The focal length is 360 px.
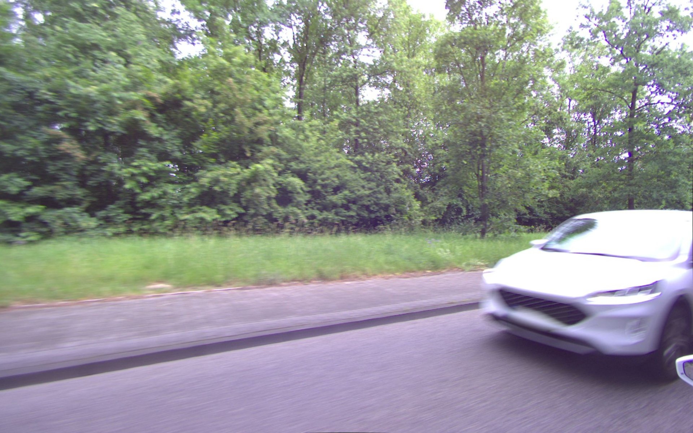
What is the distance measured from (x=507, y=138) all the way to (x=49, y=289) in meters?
15.4

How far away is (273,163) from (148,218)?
5.15 metres

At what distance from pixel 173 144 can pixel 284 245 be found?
7.06 metres

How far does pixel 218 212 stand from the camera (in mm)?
13080

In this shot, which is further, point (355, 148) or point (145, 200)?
point (355, 148)

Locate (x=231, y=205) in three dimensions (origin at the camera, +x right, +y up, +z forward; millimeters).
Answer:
(-4378, 487, 13245)

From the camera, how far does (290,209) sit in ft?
47.8

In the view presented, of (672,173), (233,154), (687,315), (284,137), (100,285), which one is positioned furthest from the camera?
(672,173)

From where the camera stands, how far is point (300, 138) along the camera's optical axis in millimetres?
16380

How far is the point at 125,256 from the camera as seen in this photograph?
894cm

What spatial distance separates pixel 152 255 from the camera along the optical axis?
8.08m

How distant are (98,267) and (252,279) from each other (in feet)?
11.2

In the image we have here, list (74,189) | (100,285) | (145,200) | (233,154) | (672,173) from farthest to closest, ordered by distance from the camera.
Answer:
(672,173) > (233,154) > (145,200) > (74,189) > (100,285)

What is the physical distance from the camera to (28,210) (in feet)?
35.8

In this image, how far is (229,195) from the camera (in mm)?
15098

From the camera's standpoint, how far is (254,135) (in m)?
14.7

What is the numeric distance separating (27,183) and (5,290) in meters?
8.69

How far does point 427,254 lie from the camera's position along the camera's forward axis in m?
10.2

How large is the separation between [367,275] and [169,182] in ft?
29.0

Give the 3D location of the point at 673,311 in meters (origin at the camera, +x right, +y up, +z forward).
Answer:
(3.39, -0.93, 3.72)

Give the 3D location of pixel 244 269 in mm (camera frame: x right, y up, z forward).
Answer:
(-2348, -1069, 7939)

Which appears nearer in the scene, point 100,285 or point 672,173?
point 100,285

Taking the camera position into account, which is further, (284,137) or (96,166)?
(284,137)
